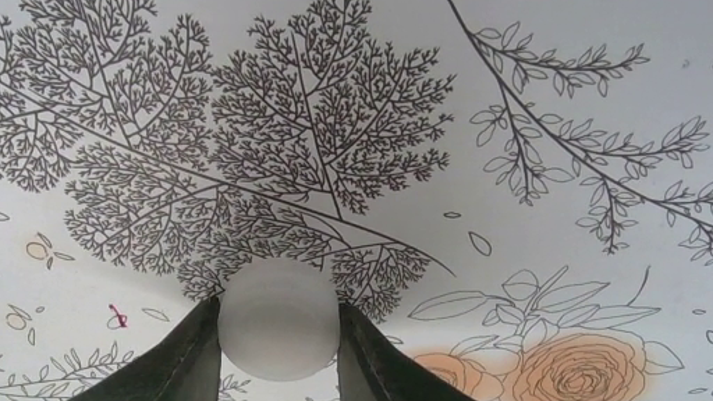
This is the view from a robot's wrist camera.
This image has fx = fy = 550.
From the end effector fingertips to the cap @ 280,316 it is 1.7 cm.
